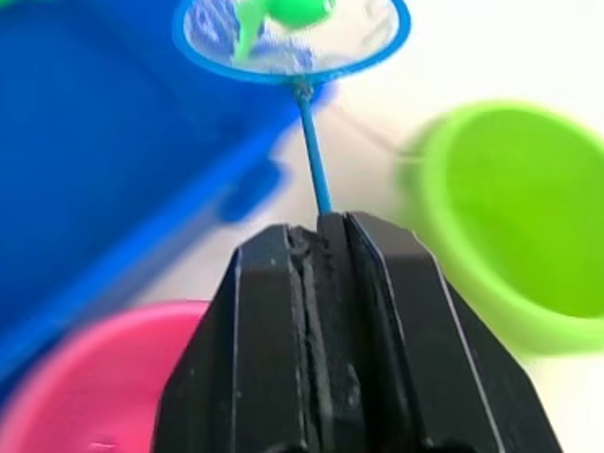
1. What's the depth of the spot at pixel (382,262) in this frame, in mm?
73 mm
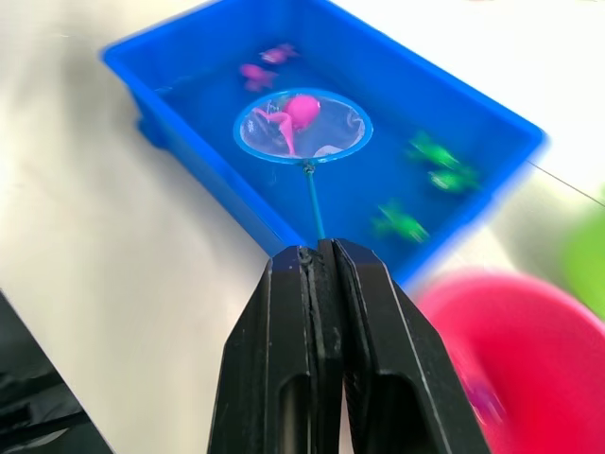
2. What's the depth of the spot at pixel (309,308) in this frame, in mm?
66 mm
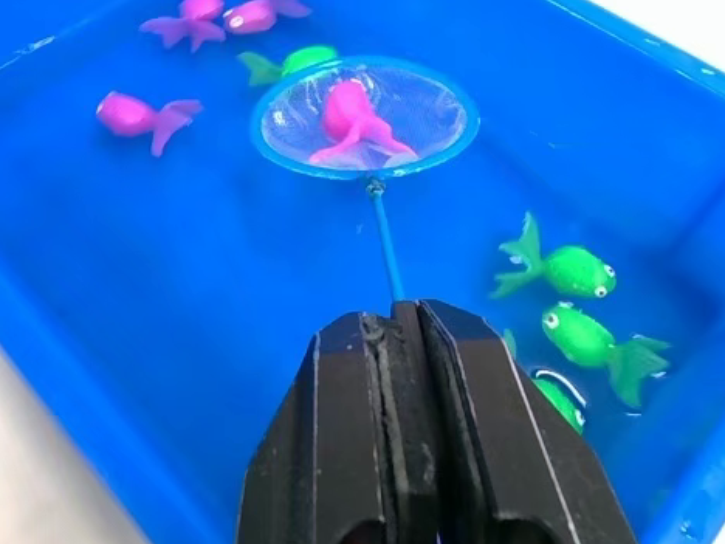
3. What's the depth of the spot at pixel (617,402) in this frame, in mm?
183 mm
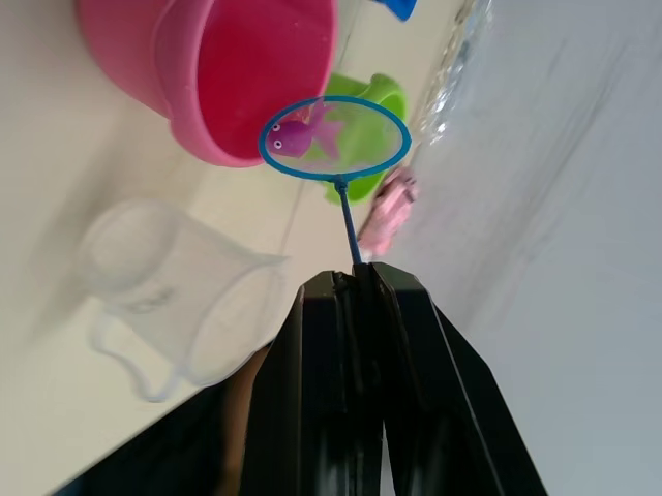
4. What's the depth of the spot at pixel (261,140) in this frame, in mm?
195 mm
